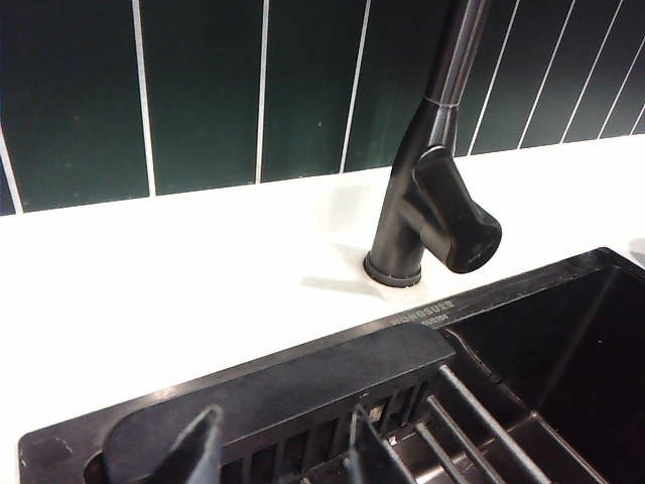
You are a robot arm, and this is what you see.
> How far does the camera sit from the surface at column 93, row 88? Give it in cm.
Depth: 26.0 centimeters.
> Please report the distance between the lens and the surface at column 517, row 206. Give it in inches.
It's roughly 20.7 inches from the lens.
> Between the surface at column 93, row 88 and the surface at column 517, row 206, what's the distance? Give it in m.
They're about 0.441 meters apart.
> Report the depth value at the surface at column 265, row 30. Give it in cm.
29.3 centimeters.
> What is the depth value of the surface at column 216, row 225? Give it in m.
Depth: 0.339 meters.
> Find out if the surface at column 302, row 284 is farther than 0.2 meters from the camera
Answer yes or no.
Yes.
